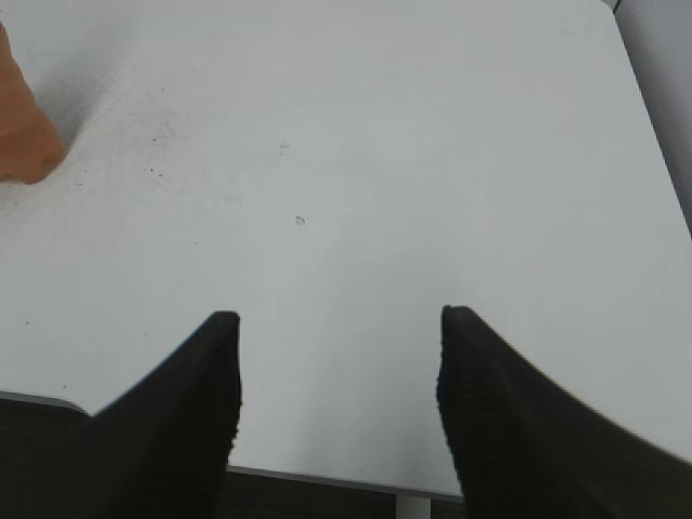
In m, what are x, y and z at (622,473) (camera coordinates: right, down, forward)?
(0.032, 0.027, 0.063)

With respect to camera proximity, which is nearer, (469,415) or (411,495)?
(469,415)

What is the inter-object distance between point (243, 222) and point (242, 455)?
175mm

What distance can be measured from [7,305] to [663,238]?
0.492 m

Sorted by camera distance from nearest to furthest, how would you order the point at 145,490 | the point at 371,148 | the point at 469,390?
the point at 145,490
the point at 469,390
the point at 371,148

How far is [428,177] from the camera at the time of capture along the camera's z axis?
0.457m

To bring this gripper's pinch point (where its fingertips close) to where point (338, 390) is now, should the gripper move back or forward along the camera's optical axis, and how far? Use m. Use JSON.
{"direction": "forward", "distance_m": 0.219}

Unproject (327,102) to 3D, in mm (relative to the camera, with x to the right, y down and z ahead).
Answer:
(-20, -132, 507)

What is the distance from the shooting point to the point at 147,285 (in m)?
0.376

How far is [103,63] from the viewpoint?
0.518 metres

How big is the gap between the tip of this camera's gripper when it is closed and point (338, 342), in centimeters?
24.3

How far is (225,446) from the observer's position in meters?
0.105

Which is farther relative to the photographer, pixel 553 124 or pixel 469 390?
pixel 553 124

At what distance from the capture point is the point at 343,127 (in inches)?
19.21

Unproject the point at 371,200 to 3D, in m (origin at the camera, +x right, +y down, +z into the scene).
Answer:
(0.019, -0.033, 0.438)

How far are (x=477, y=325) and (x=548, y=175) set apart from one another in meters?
0.397

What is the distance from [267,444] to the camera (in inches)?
12.51

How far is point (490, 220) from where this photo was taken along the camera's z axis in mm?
434

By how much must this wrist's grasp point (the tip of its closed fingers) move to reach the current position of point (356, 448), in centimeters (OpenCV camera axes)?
(0.6, 10.0, 19.9)

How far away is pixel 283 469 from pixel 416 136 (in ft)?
1.003

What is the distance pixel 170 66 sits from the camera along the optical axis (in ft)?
1.712

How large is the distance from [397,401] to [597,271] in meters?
0.191

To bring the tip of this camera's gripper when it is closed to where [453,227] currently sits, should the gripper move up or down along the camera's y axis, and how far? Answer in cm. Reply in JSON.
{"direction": "up", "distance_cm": 3.5}

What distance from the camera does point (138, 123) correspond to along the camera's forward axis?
472 mm

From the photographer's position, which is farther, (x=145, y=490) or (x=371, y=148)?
(x=371, y=148)

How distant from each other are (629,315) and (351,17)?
0.418m

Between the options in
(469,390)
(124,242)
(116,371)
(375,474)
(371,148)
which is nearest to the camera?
(469,390)
